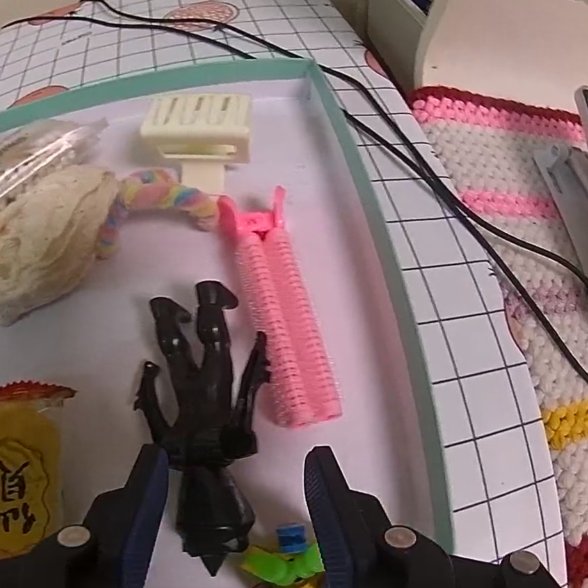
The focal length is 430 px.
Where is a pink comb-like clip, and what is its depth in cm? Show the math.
Position in the image: (303, 382)
Edges: (252, 313), (309, 298)
Apparent span = √((309 - 252)² + (313 - 298)²) = 59 px
Real span ≈ 2.4 cm
Distance = focal length × real span / apparent span = 430 × 2.4 / 59 = 17.5 cm
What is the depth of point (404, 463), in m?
0.166
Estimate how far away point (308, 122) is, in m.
0.237
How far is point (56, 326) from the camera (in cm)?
20.0
